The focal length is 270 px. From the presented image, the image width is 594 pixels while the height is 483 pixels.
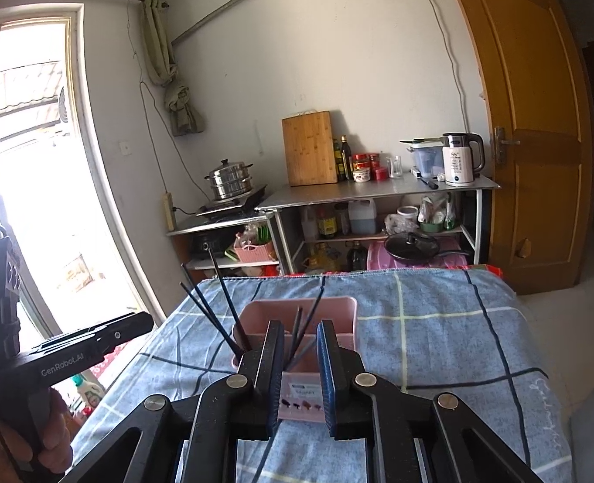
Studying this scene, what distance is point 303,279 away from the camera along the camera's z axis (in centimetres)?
64.5

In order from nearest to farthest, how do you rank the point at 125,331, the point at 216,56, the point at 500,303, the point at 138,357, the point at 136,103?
the point at 125,331 < the point at 500,303 < the point at 138,357 < the point at 136,103 < the point at 216,56

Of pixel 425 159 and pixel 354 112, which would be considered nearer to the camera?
pixel 425 159

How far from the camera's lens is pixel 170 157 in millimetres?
1594

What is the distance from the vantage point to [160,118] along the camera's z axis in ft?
4.879

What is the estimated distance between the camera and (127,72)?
3.845ft

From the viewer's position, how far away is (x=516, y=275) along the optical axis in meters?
1.183

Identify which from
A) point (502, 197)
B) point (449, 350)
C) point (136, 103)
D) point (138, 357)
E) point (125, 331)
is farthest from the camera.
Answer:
point (136, 103)

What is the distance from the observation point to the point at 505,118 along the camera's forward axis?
2.963ft

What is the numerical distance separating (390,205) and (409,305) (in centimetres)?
123.3

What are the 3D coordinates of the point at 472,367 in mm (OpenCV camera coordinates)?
(258, 179, 300)

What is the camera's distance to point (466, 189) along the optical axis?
100.3 cm

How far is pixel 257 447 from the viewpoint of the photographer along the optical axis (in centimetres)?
27.4

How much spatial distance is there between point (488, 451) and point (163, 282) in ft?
5.733

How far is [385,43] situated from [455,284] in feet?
4.861

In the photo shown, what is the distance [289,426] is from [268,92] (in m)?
1.745

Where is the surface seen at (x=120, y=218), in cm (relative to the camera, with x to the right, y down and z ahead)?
(-98.1, -14.6, 125.7)

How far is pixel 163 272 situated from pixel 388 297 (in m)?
1.447

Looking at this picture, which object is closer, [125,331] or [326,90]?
[125,331]

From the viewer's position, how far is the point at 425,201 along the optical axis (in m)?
1.355

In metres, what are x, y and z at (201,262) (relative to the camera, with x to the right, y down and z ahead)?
(-0.622, 0.128, 1.676)

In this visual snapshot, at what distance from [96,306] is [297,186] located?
2.687 m

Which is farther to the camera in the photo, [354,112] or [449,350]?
[354,112]
